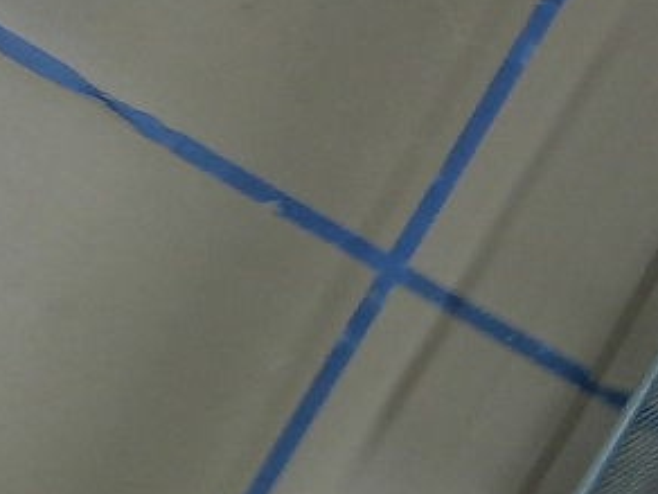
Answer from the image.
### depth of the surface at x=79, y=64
~45.0 cm

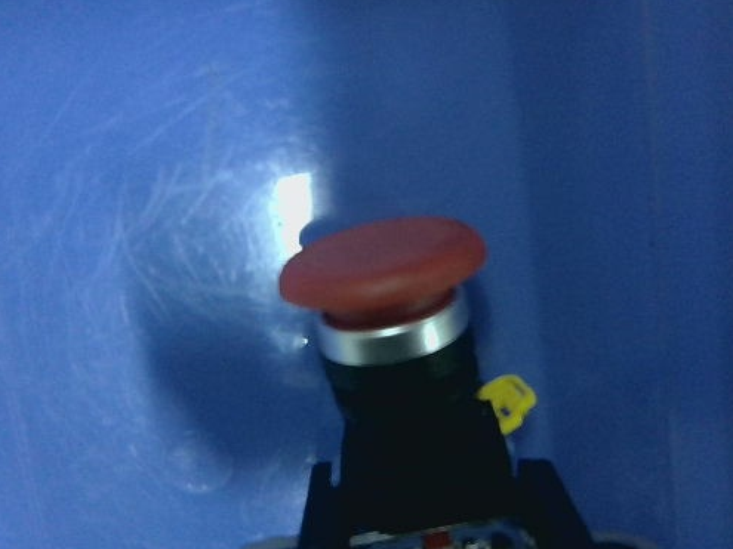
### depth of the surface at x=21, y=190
~14.5 cm

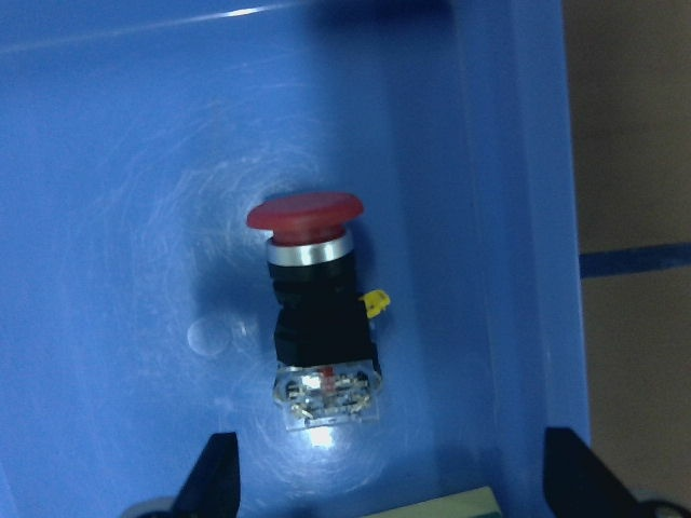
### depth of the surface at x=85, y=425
~20.6 cm

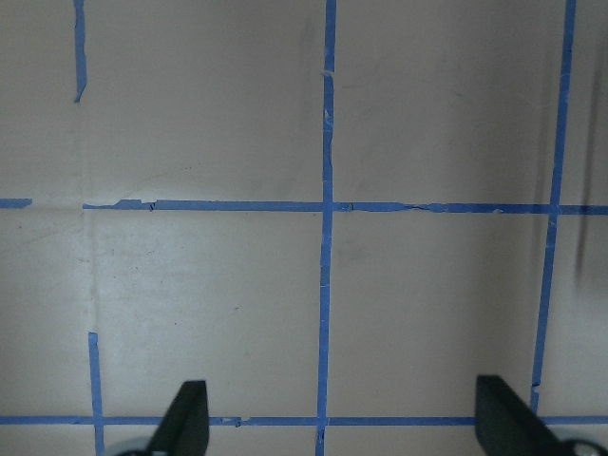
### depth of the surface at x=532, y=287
~47.5 cm

